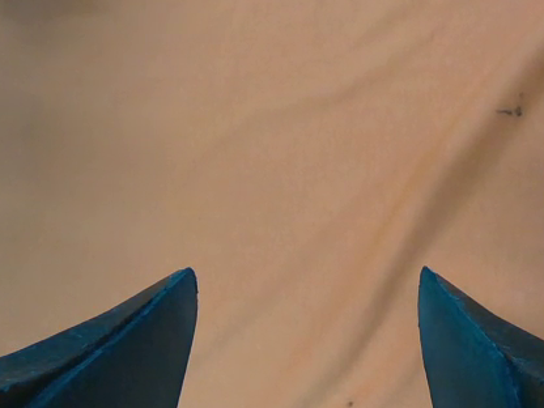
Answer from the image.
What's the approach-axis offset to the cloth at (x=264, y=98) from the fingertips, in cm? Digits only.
16.2
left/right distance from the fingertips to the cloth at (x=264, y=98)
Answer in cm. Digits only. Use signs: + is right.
-3.0
